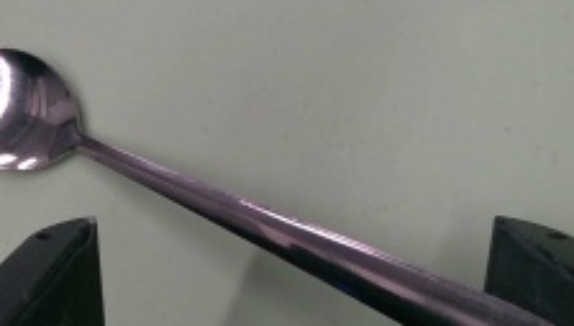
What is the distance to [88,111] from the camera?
0.530 ft

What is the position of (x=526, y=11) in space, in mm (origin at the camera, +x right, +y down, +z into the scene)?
(50, -31, 125)

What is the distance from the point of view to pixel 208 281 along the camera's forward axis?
0.429 feet

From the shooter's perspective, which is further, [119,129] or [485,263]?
[119,129]

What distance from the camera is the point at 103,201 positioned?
14.9 cm

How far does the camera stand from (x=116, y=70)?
162mm

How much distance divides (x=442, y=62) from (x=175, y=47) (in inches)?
2.83

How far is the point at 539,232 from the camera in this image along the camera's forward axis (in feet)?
0.288

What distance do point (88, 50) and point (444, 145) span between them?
0.110 meters

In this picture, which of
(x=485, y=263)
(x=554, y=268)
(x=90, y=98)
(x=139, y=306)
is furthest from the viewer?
(x=90, y=98)

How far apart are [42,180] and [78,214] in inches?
0.74

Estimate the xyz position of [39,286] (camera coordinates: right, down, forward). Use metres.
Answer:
(-0.035, 0.017, 0.074)

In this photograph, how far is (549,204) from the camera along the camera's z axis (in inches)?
4.36

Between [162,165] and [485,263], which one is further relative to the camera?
[162,165]

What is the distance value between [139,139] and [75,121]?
0.024m

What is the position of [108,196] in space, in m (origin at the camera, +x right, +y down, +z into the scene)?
(-0.049, 0.009, 0.149)

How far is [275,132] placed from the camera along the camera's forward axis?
0.450 feet

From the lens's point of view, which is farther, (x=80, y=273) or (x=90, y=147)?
(x=90, y=147)

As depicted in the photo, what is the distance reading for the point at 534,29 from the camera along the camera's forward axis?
123 mm

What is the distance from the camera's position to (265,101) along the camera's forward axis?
14.1 cm

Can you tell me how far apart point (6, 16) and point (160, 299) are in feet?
0.393

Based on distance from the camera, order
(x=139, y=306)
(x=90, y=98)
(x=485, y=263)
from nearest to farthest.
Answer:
1. (x=485, y=263)
2. (x=139, y=306)
3. (x=90, y=98)
